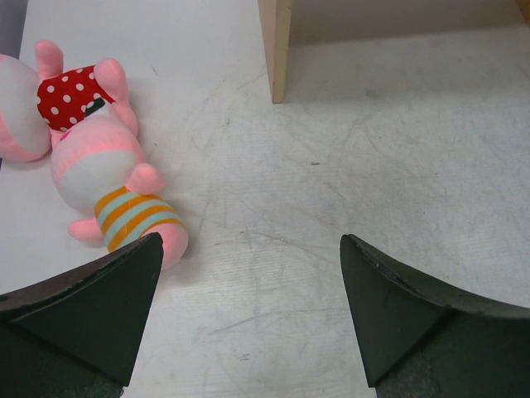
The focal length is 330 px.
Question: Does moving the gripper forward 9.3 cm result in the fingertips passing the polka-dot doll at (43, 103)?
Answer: no

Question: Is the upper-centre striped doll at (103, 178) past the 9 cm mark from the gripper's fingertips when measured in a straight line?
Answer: yes

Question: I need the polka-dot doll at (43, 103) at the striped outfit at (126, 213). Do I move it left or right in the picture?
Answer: right

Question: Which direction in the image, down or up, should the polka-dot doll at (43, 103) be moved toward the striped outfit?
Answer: down

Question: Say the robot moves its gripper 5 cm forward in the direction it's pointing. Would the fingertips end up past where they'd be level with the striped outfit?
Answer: no

